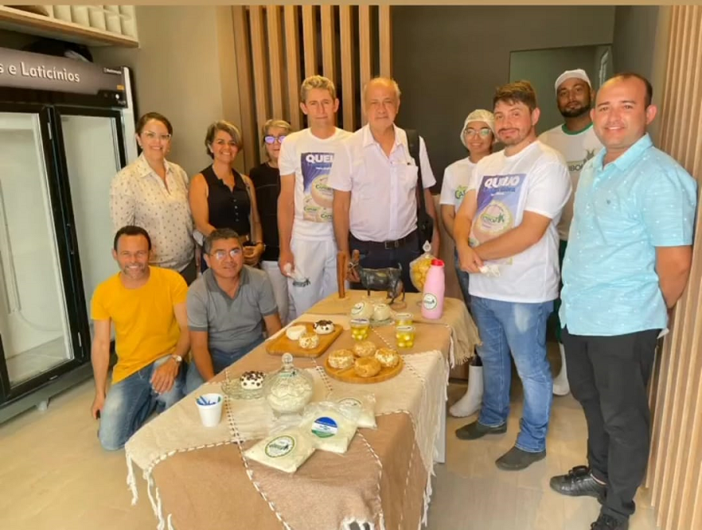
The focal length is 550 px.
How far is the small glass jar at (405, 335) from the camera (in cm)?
176.5
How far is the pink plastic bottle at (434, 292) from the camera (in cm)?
200.0
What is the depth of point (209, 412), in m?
1.349
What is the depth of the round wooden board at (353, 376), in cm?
156.5
